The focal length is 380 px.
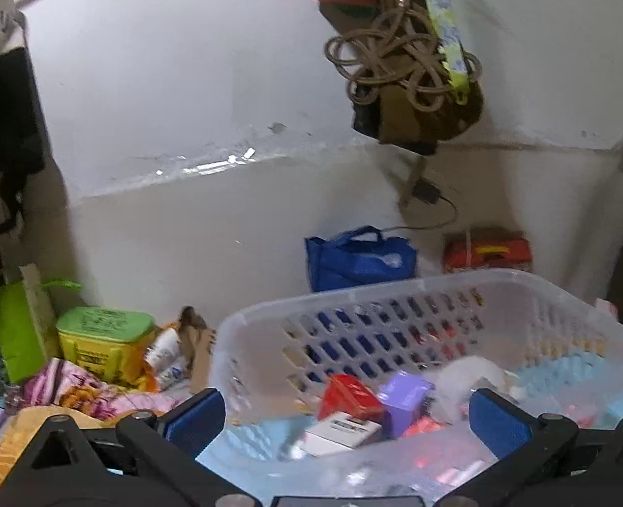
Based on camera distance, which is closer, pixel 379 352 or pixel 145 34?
pixel 379 352

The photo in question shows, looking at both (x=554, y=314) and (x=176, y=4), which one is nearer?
(x=554, y=314)

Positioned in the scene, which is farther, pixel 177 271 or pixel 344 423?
pixel 177 271

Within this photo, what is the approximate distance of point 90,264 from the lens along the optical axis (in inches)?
37.21

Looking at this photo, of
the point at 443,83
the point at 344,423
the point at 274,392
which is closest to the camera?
the point at 344,423

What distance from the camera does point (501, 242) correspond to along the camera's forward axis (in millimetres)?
978

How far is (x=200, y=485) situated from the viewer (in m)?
0.06

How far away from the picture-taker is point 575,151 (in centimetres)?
91.1

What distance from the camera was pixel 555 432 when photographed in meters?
0.07

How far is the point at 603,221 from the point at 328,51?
1.00 meters

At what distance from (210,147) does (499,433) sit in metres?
0.91

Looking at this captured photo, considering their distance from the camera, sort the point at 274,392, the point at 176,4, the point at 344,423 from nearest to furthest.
the point at 344,423
the point at 274,392
the point at 176,4

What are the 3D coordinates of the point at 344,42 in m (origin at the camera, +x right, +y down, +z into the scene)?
(0.056, -0.427, 0.677)

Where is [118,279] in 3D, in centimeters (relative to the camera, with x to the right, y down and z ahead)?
(-54.0, 5.6, 96.2)

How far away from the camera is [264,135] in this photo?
0.90m

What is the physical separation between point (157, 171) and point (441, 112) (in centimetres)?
67.9

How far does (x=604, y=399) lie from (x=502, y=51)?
1.01 m

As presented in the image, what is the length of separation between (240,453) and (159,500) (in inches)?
4.14

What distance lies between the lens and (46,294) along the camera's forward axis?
2.945ft

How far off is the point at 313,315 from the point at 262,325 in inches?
1.68

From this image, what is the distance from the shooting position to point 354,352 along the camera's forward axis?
321 mm

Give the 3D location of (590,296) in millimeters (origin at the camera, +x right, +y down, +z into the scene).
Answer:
(956, 118, 1044)

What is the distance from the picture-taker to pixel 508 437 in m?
0.10
